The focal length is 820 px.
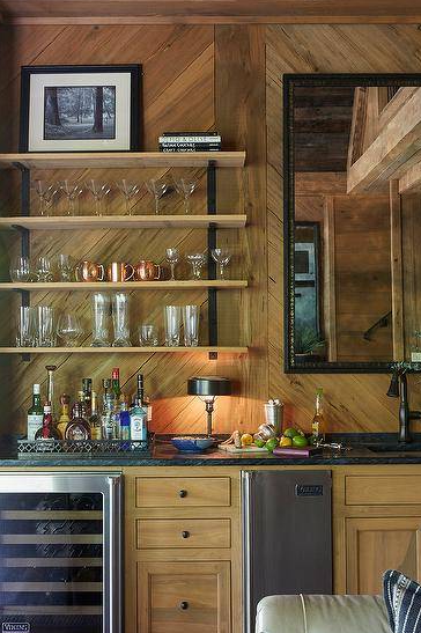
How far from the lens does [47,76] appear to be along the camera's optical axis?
4124 mm

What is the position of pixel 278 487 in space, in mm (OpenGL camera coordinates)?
(282, -713, -3447)

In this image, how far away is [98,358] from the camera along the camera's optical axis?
162 inches

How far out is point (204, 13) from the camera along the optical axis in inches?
159

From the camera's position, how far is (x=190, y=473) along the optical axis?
348cm

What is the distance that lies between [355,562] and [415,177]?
1.88 metres

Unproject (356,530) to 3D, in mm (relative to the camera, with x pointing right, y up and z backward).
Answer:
(616, -900, -3484)

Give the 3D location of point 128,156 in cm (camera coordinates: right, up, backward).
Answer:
(-39, 76, -388)

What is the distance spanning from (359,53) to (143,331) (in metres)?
1.77

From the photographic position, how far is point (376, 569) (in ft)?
11.4

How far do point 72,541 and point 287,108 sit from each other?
2298 millimetres

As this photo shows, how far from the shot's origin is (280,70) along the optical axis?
414 centimetres

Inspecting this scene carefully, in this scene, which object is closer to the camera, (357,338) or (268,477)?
(268,477)

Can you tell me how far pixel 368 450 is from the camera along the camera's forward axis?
148 inches

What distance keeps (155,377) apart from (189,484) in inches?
29.5

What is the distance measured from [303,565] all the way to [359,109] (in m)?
2.20

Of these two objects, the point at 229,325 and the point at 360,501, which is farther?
the point at 229,325

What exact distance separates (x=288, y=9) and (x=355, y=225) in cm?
111

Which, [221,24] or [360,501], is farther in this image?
[221,24]

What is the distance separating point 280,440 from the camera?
3804mm

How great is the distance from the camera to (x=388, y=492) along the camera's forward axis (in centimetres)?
348
